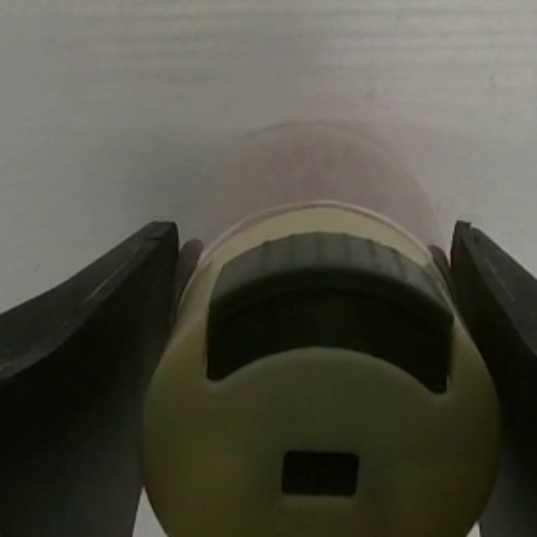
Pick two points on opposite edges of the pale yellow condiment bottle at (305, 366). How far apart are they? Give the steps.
Real span ≈ 4.0 cm
Endpoints: (160, 366), (484, 366)
Span in the image = 484 − 160 = 324 px
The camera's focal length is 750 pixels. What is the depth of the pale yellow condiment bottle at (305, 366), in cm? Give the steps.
Depth = focal length × real span ÷ span in the image = 750 × 4.0 ÷ 324 = 9.3 cm
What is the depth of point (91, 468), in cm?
9.6
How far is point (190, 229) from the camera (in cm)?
19.9
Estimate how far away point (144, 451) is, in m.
0.093
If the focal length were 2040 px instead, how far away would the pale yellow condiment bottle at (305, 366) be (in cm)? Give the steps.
Depth = focal length × real span ÷ span in the image = 2040 × 4.0 ÷ 324 = 25.2 cm
